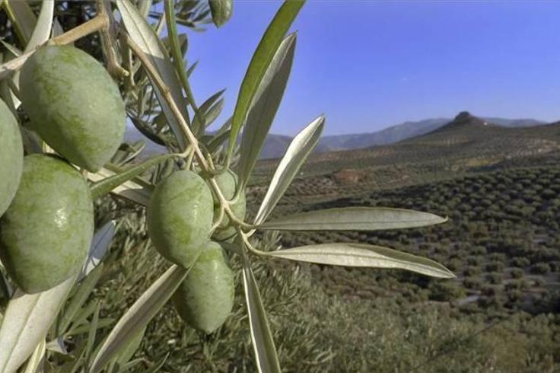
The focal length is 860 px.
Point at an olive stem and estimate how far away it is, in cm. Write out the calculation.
Location: (184, 128)
Edge pixels: (122, 30), (242, 225)
Size in pixels = √((242 − 122)² + (225 − 30)²) = 229 px
Real size ≈ 5.0 cm
Distance from the camera = focal length × real size / size in pixels = 860 × 5.0 / 229 = 18.8 cm
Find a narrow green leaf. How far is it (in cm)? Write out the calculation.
Location: (364, 257)
Edge pixels: (266, 253), (455, 275)
Size in pixels = √((455 − 266)² + (275 − 253)²) = 190 px
Real size ≈ 4.8 cm
Distance from the camera = focal length × real size / size in pixels = 860 × 4.8 / 190 = 21.7 cm
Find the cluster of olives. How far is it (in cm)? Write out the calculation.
Location: (195, 243)
Edge pixels: (185, 170), (209, 332)
Size in pixels = √((209 − 185)² + (332 − 170)²) = 164 px
Real size ≈ 3.6 cm
Distance from the camera = focal length × real size / size in pixels = 860 × 3.6 / 164 = 18.9 cm
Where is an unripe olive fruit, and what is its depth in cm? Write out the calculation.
Location: (46, 224)
Edge pixels: (33, 291), (59, 159)
Size in pixels = √((59 − 33)² + (291 − 159)²) = 135 px
Real size ≈ 2.6 cm
Distance from the camera = focal length × real size / size in pixels = 860 × 2.6 / 135 = 16.6 cm
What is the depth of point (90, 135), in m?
0.164
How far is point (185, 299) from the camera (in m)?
0.207
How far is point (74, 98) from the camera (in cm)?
16.2
